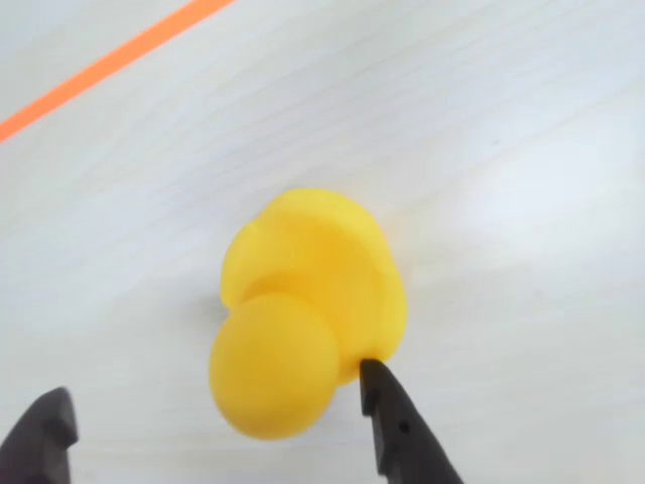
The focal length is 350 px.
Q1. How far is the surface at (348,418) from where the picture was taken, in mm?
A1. Approximately 146mm.

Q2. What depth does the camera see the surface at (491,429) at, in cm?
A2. 12.7cm, roughly.

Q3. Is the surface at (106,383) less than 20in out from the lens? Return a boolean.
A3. True

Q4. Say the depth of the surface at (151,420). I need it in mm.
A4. It's about 180mm away.

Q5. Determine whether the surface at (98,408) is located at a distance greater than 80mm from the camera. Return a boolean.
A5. True

